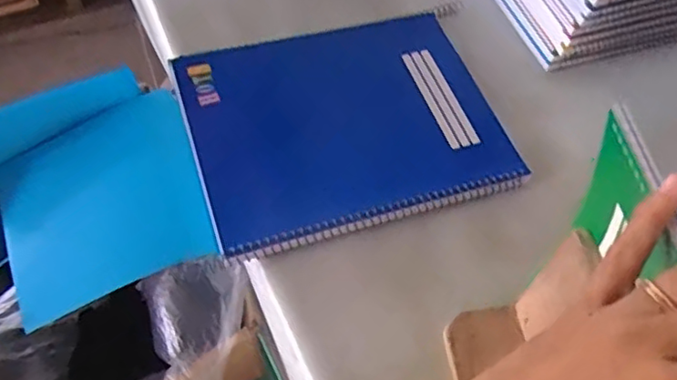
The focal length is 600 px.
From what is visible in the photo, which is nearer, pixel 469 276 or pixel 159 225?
pixel 469 276

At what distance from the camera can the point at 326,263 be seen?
0.431 meters

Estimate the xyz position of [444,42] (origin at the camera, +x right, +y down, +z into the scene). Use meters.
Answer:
(0.096, -0.134, 0.545)

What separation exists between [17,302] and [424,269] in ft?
1.062

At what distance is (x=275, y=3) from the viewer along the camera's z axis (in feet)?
2.083

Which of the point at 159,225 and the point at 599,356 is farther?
the point at 159,225

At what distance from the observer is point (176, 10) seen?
58.2 centimetres

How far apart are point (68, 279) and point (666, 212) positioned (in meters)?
0.443

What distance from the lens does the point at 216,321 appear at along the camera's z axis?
0.484 metres

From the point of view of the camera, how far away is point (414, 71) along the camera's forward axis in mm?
528

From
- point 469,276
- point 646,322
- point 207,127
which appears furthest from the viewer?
point 207,127

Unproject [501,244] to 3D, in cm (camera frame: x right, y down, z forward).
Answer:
(12.2, 4.1, 44.6)

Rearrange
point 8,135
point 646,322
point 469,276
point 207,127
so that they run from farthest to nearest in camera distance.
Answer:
point 8,135, point 207,127, point 469,276, point 646,322

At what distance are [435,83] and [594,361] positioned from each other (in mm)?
353

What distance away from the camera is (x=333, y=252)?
436mm

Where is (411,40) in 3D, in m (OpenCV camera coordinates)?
(0.066, -0.135, 0.541)

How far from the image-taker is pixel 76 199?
1.752ft

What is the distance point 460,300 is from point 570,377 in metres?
0.207

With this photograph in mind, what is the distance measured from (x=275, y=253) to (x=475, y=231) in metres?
0.150

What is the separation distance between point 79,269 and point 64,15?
115.0 cm

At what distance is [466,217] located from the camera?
0.458 m

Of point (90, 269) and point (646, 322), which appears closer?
point (646, 322)

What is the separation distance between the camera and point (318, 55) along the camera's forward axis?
530mm
